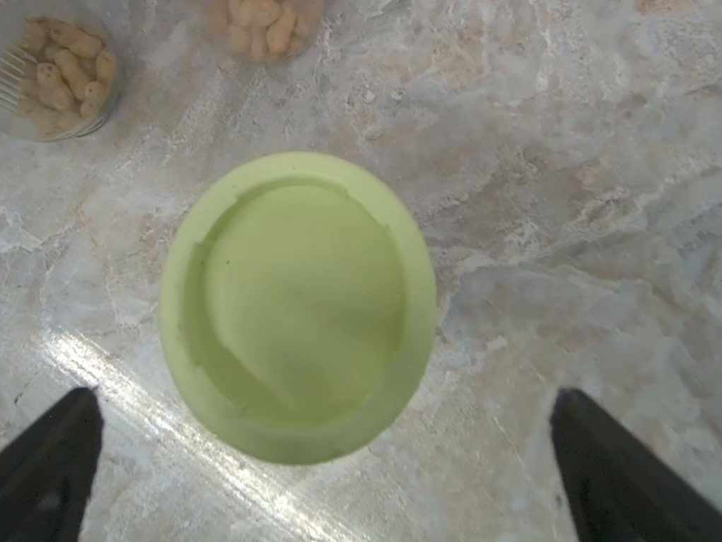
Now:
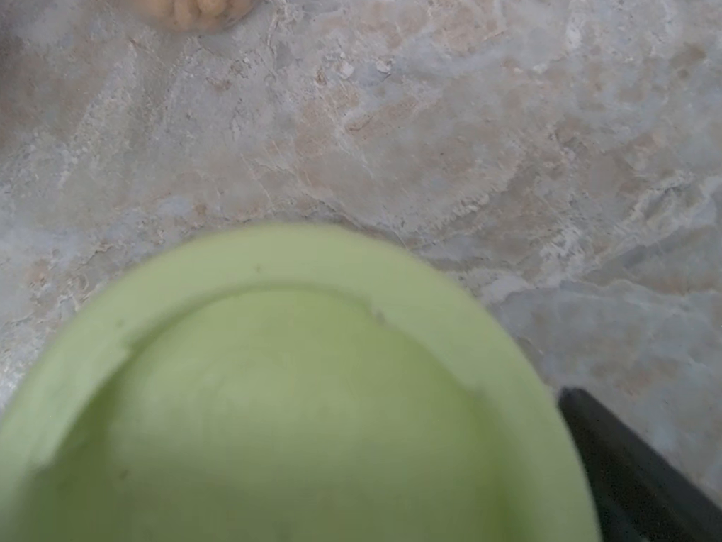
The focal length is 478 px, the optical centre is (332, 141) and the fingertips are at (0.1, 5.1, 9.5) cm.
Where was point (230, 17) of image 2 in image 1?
[289, 55]
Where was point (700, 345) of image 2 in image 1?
[626, 320]
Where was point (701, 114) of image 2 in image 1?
[640, 146]
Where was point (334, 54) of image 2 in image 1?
[361, 85]
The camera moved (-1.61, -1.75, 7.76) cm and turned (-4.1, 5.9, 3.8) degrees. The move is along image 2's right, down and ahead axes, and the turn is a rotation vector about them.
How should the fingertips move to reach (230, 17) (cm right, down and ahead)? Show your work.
Match in image 1: (289, 55)
Lens distortion: small
Without the rotation = (289, 55) rotated by (4.1, -5.9, -3.8) degrees = (231, 22)
Parallax in y = 22 − 17 = 5 px, too small to triangulate
Estimated depth ≈ 20.3 cm
Right of the camera ≈ -4.3 cm
Down from the camera ≈ -4.9 cm
Offset = (right, down, depth) − fingertips = (-4.3, -4.9, 20.3) − (0.1, 5.1, 9.5) = (-4.4, -10.0, 10.8) cm
Would closing now pinch that exact spot? no
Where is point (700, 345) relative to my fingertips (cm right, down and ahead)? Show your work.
Match in image 1: (626, 320)
Lens distortion: small
Without the rotation = (626, 320) rotated by (4.1, -5.9, -3.8) degrees = (566, 257)
Parallax in x = 566 − 700 = -134 px
Pixels from centre = 566 − 332 = 234 px
Depth = (focal length × move right − pixels from centre × move ahead) / parallax = (478 × (-1.61) − 234 × 7.76) / (-134) = (-769.58 − 1815.84) / (-134) = -2585.42 / (-134) = 19.3 cm
Right of the camera ≈ 15.0 cm
Down from the camera ≈ 7.7 cm
Offset = (right, down, depth) − fingertips = (15.0, 7.7, 19.3) − (0.1, 5.1, 9.5) = (14.9, 2.6, 9.8) cm
Would closing now pinch that exact spot? no
